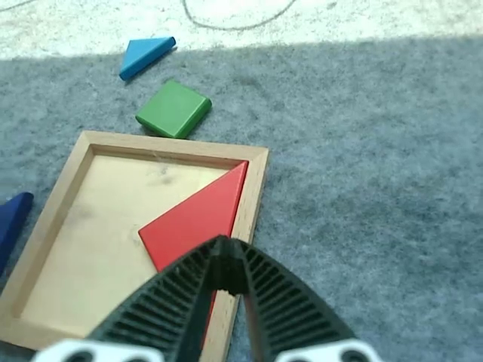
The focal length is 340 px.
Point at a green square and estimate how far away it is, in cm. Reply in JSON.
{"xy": [175, 109], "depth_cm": 21.1}
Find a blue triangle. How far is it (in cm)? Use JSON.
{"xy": [143, 52], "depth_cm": 23.9}
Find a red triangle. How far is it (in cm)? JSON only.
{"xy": [205, 215], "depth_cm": 17.4}
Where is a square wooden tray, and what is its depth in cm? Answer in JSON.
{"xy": [84, 259], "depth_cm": 18.1}
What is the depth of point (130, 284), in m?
0.17
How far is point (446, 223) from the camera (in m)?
0.16
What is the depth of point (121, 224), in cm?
18.7
